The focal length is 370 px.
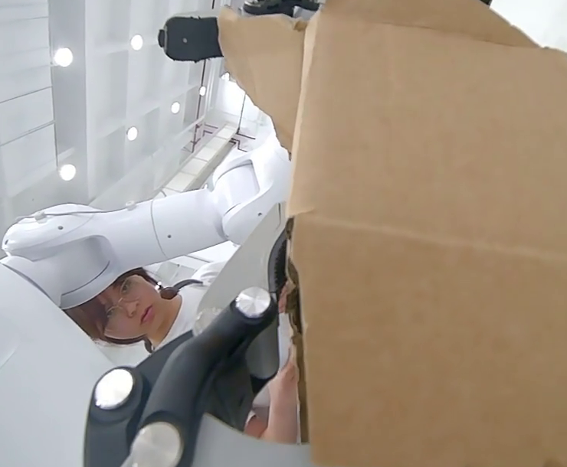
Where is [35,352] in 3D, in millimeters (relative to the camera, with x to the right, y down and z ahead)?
(-224, 107, 342)

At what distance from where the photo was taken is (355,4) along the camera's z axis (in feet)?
0.32

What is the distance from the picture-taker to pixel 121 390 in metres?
0.08

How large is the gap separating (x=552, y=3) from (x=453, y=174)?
0.42 metres

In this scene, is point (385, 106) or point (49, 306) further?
point (49, 306)

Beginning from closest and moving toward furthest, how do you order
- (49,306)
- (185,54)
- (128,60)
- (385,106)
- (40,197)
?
(385,106), (185,54), (49,306), (40,197), (128,60)

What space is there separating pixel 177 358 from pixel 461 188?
2.51 inches

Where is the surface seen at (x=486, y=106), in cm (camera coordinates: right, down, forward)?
(4.5, -2.8, 7.4)

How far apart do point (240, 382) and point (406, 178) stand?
0.183ft

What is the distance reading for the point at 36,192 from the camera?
4.50m

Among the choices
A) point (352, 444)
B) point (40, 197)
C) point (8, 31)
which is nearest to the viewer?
point (352, 444)

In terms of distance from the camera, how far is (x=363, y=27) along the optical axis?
0.310ft

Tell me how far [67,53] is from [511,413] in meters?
5.39

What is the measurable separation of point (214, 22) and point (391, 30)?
10.5 cm

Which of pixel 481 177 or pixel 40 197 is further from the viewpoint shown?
pixel 40 197

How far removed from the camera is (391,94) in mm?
77

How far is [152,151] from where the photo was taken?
6311mm

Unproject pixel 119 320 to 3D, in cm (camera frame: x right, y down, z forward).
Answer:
(-34.7, 18.3, 79.9)

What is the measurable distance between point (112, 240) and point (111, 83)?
17.682 ft

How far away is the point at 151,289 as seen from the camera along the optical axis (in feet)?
2.79

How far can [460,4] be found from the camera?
0.308 ft

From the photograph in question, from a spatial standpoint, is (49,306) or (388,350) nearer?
(388,350)

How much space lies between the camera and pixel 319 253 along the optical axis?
0.06 meters
